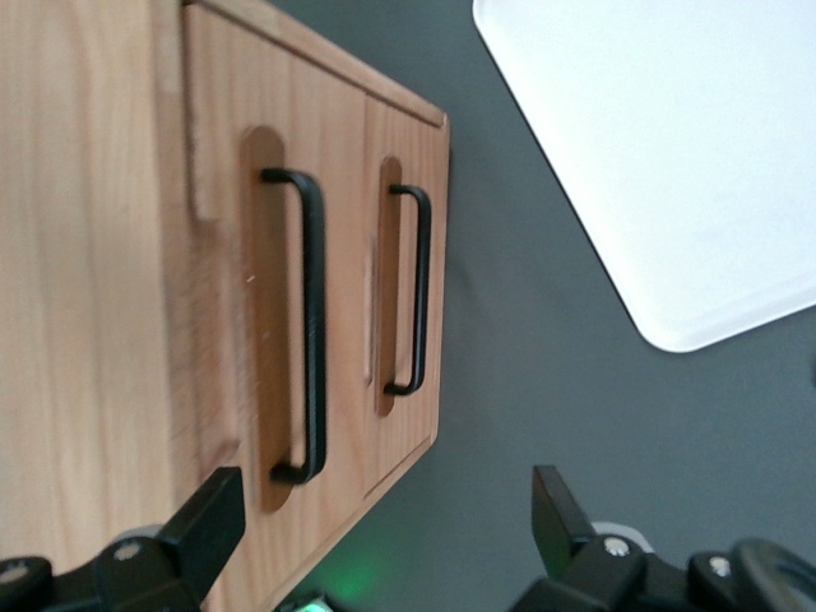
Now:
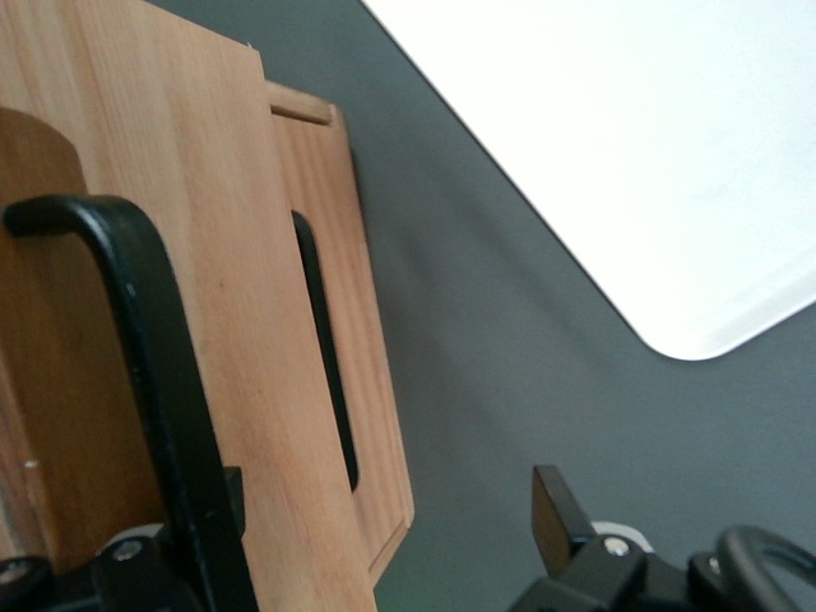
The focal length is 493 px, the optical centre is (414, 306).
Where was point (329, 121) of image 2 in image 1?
[441, 126]
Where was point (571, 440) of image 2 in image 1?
[570, 397]
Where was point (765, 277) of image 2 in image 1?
[733, 301]
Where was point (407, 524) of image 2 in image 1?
[430, 441]
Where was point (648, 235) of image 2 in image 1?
[657, 255]
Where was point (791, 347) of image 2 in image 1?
[741, 354]
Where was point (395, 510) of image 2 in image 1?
[426, 427]
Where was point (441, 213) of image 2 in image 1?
[509, 211]
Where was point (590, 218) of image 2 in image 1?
[619, 236]
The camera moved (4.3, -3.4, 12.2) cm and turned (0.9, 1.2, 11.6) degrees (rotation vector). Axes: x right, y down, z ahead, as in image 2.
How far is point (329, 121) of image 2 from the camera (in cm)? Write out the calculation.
Same point in image 1: (441, 126)
Lens distortion: small
With the camera's turn undone = (441, 126) rotated by (-0.9, -1.2, -11.6) degrees = (395, 134)
Disparity in x = 395 − 329 = 66 px
Pixels from centre = 395 − 414 = -19 px
Depth = (focal length × move right − pixels from centre × move ahead) / disparity = (493 × 4.3 − (-19) × 12.2) / 66 = (2119.9 − (-231.8)) / 66 = 2351.7 / 66 = 35.6 cm
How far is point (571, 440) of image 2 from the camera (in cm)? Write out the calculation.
Same point in image 1: (570, 397)
Lens distortion: small
With the camera's turn undone = (570, 397) rotated by (-0.9, -1.2, -11.6) degrees = (575, 372)
Disparity in y = 372 − 440 = -68 px
Pixels from centre = 372 − 306 = 66 px
Depth = (focal length × move down − pixels from centre × move ahead) / disparity = (493 × (-3.4) − 66 × 12.2) / (-68) = (-1676.2 − 805.2) / (-68) = -2481.4 / (-68) = 36.5 cm
